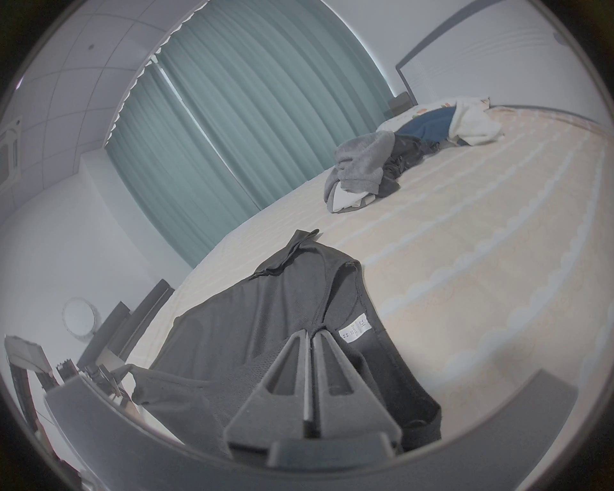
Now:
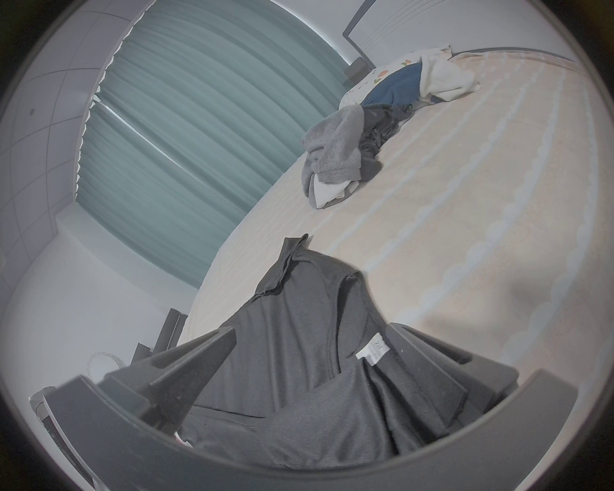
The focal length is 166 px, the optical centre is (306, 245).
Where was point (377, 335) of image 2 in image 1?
[362, 315]
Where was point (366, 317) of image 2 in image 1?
[356, 300]
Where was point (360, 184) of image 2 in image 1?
[376, 198]
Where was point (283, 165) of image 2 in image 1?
[308, 174]
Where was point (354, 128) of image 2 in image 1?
[382, 150]
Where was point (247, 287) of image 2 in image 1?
[247, 268]
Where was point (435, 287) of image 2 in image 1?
[423, 282]
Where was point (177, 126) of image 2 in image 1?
[221, 110]
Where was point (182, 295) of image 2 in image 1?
[176, 270]
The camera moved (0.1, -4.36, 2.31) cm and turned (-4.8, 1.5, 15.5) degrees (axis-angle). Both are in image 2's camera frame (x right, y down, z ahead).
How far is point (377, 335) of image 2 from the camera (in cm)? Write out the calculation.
In image 1: (362, 315)
Lens distortion: too large to triangulate
Estimated depth ≈ 13.6 cm
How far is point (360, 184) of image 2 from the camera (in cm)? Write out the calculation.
In image 1: (376, 198)
Lens distortion: small
Corrected for the turn = (376, 198) rotated by (4.8, -1.5, -15.5) degrees = (356, 166)
Shift in y = 166 - 184 = -18 px
Pixels from centre = 166 - 245 = -79 px
Depth = (focal length × move down - pixels from centre × move ahead) / shift = (166 × (-4.36) - (-79) × 2.31) / (-18) = (-723.76 - (-182.49)) / (-18) = -541.27 / (-18) = 30.1 cm
